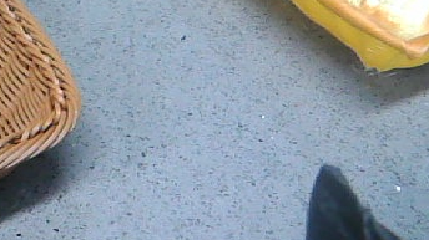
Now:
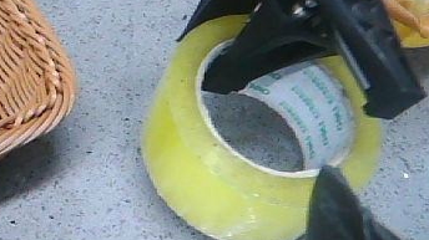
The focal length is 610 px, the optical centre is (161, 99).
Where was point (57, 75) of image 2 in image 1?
[62, 92]
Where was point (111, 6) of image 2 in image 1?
[113, 28]
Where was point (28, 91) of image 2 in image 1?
[33, 108]
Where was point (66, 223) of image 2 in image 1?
[70, 235]
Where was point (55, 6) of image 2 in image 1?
[59, 28]
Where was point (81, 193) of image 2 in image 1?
[85, 206]
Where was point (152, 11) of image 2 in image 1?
[152, 32]
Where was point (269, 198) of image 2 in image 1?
moved
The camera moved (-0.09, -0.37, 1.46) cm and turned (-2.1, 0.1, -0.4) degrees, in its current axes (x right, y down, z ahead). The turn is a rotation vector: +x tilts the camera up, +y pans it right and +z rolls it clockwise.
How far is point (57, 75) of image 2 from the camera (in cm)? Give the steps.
Same point in image 1: (62, 92)
Lens distortion: small
Corrected for the turn = (62, 92) rotated by (2.1, -0.1, 0.4) degrees = (61, 69)
Shift in y = 69 - 75 = -6 px, too small to triangulate
Estimated depth ≈ 30.0 cm
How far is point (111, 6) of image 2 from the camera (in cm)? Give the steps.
Same point in image 1: (113, 28)
Lens distortion: small
Corrected for the turn = (113, 28) rotated by (2.1, -0.1, 0.4) degrees = (112, 5)
Shift in x = 112 - 111 = 1 px, too small to triangulate
Estimated depth ≈ 44.2 cm
